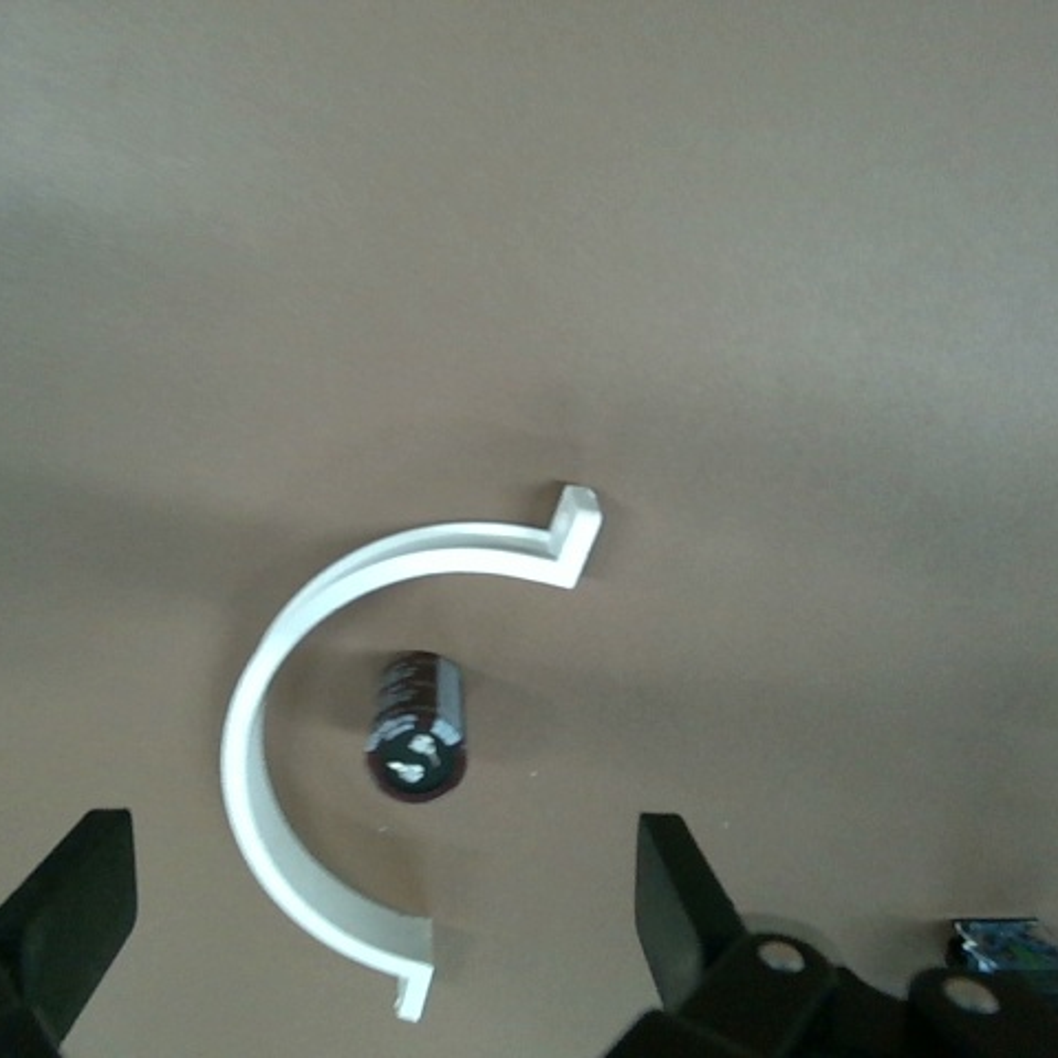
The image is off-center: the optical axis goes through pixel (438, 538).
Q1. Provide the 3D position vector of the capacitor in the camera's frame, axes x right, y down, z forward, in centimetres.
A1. (-0.7, 6.0, 24.1)

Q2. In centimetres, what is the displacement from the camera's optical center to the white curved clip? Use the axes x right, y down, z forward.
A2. (-1.9, 14.1, 30.0)

